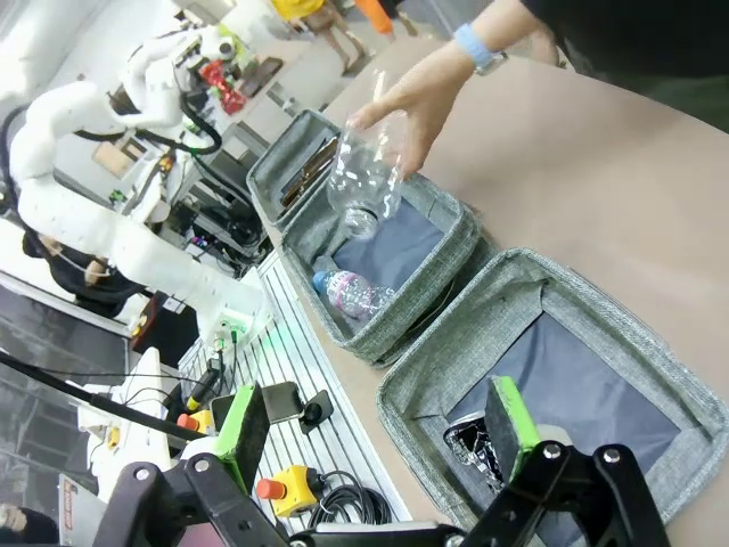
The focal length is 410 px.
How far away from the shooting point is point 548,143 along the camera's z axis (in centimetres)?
52.4

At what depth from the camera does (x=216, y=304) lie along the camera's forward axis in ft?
3.219

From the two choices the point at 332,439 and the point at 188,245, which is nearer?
the point at 332,439

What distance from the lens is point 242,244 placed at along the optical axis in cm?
252.1

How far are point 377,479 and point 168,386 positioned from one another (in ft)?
2.504

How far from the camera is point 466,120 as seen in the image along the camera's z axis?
65.8cm

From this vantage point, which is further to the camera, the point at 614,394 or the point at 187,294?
the point at 187,294

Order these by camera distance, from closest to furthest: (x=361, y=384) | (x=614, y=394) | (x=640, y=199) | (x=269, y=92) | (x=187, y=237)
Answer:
1. (x=614, y=394)
2. (x=640, y=199)
3. (x=361, y=384)
4. (x=269, y=92)
5. (x=187, y=237)

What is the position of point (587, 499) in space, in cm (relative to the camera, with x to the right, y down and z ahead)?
(5.9, 5.8, 8.7)

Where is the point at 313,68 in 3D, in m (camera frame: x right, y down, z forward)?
(-0.449, -1.846, 3.240)

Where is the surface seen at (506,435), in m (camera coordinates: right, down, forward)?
(0.042, 0.046, 0.113)

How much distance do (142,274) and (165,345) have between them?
163.3 cm

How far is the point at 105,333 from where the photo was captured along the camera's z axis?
3.123 metres

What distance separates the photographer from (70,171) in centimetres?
416.8

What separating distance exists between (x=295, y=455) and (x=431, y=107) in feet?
2.143

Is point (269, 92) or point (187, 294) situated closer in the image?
point (187, 294)

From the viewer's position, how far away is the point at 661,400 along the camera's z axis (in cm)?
29.2

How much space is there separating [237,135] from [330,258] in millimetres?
1921

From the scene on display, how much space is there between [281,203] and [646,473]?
2.603 ft

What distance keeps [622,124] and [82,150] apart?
17.813ft

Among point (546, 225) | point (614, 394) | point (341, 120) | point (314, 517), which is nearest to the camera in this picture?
point (614, 394)

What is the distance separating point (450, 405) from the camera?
17.27 inches

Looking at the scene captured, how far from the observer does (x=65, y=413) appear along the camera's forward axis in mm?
2209
